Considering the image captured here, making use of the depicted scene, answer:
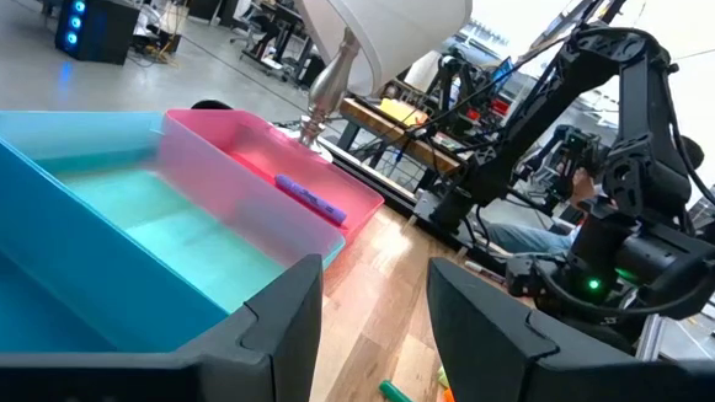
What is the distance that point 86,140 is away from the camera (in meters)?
0.36

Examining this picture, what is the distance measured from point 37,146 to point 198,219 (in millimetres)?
149

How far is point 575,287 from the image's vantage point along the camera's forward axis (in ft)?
1.52

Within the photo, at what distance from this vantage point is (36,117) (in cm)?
30.1

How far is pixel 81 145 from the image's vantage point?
360mm

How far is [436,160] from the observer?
71.22 inches

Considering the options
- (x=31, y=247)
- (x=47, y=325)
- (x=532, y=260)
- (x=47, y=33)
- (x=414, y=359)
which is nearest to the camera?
(x=47, y=325)

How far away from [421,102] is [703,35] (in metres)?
2.69

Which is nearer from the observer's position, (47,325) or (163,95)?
(47,325)

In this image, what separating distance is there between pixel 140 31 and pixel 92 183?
3988 millimetres

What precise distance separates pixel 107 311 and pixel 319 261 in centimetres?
21.6

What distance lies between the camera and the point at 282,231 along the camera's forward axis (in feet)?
1.34

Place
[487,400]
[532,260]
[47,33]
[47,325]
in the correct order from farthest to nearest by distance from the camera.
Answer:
[47,33] > [532,260] > [47,325] > [487,400]

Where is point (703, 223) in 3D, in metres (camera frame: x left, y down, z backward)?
(-0.549, 0.035, -0.643)

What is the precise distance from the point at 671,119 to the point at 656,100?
3.0 centimetres

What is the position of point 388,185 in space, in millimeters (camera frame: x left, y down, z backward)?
(-64, -33, -842)

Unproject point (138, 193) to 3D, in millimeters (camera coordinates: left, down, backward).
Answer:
(222, -7, -396)

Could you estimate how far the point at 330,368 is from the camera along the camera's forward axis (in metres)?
0.33

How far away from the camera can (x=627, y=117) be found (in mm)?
473

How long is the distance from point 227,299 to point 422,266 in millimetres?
341

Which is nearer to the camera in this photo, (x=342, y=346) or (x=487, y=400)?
(x=487, y=400)

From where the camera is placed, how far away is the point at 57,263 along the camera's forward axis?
0.25 m

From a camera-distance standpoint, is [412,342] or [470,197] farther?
[470,197]
